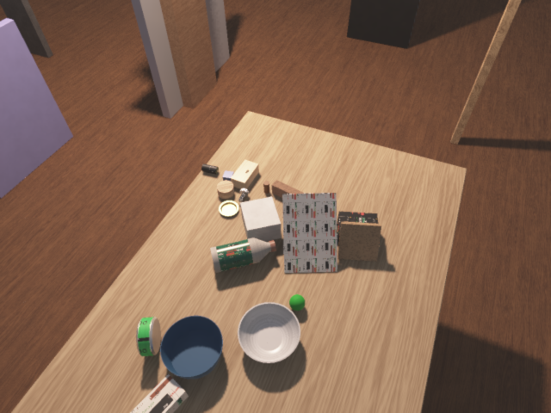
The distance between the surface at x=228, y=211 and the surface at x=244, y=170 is 150 millimetres.
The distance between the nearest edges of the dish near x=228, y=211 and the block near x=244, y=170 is 62 millimetres.
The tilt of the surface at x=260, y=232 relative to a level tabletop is 89°.
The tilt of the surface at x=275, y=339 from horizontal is 0°.
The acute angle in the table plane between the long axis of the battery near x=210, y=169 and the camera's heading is 73°.
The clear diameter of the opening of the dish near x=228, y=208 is 50 millimetres.
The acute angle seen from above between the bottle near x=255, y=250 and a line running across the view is 16°.
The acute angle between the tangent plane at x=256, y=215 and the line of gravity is 90°.
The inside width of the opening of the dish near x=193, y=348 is 136 millimetres.
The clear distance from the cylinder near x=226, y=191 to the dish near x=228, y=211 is 18 millimetres.
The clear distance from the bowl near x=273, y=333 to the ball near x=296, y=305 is 24 millimetres.
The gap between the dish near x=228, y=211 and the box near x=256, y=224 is 20 millimetres.
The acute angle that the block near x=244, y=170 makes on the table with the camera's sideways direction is 64°.
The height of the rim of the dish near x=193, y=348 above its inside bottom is 54 millimetres.
